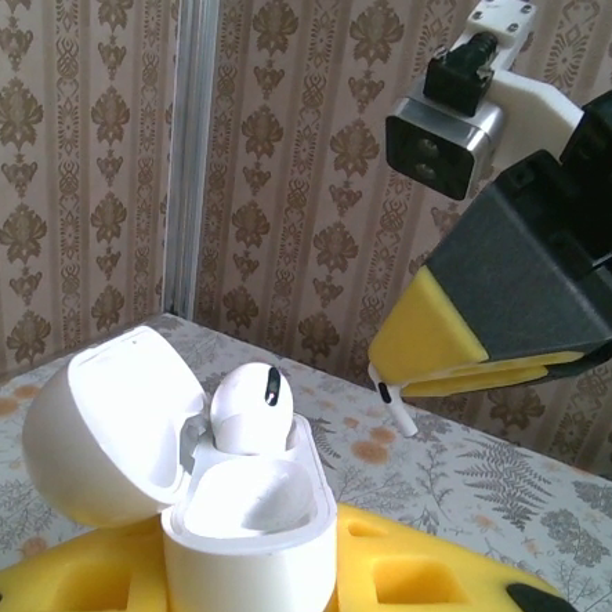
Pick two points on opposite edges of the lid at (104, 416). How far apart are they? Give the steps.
Actual size: about 2.0 cm
Edges: (66, 363), (167, 505)
Size in the image = sqrt((167 - 66)^2 + (505 - 363)^2) = 174 px
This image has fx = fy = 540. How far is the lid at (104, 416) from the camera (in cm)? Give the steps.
Depth = focal length * actual size / size in the image = 540 * 2.0 / 174 = 6.2 cm
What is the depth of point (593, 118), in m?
0.155
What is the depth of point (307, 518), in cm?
6.5
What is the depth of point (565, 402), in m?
0.653
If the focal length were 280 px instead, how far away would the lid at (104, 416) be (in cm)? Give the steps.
Depth = focal length * actual size / size in the image = 280 * 2.0 / 174 = 3.2 cm
